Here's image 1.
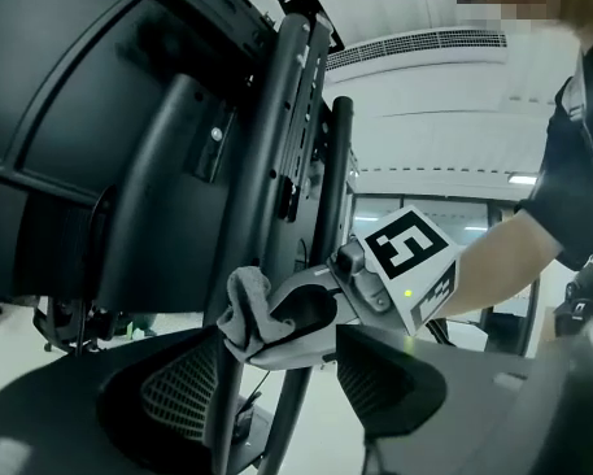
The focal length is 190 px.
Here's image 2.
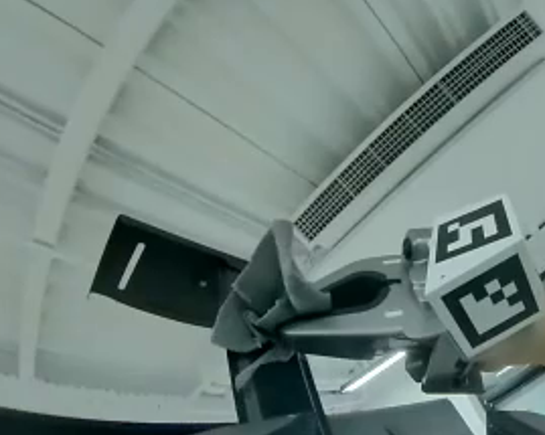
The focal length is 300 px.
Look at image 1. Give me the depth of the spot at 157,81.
0.6ft.
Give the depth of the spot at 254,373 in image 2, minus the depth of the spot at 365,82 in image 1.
-3.7ft.
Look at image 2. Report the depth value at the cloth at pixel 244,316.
0.8ft.
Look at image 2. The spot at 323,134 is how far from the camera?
4.7ft.
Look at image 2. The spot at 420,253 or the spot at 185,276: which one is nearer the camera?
The spot at 420,253.
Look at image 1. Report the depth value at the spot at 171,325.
6.3ft.
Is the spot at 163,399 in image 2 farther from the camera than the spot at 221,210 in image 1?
Yes.
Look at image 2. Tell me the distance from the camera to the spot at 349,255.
5.2ft.
